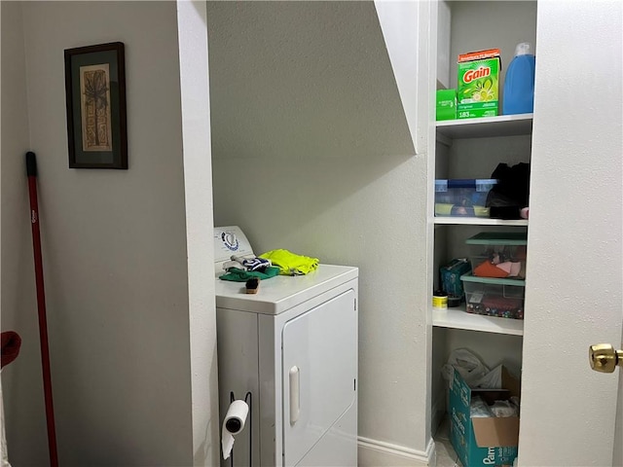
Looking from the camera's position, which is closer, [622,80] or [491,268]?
[622,80]

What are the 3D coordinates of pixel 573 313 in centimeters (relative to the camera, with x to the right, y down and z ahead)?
(100, 31, 170)

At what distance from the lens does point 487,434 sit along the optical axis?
6.40 ft

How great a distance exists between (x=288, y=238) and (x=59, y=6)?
4.16 feet

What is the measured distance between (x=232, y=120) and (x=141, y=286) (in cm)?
90

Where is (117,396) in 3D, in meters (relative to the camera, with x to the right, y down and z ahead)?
(-0.60, 0.51, 1.39)

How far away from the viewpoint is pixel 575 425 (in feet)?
5.69

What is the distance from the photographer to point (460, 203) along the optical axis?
2.05 m

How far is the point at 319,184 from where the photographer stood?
81.8 inches

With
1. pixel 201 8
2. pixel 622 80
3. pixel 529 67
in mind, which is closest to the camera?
pixel 201 8

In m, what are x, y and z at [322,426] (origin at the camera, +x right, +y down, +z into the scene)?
(0.04, 0.71, 1.65)

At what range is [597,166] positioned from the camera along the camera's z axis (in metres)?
1.62

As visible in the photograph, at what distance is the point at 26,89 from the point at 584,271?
79.3 inches

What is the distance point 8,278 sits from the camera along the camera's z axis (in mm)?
1382

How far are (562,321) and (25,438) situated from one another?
6.41 feet

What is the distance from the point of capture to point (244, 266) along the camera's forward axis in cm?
169

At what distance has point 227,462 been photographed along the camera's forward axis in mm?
1457

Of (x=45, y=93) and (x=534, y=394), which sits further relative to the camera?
(x=534, y=394)

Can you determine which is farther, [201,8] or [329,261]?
[329,261]

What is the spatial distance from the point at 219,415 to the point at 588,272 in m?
1.41

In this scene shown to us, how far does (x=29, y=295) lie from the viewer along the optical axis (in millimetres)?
1449

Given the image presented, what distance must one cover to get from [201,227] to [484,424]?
5.03 ft

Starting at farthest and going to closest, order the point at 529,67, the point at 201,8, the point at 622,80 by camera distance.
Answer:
the point at 529,67, the point at 622,80, the point at 201,8
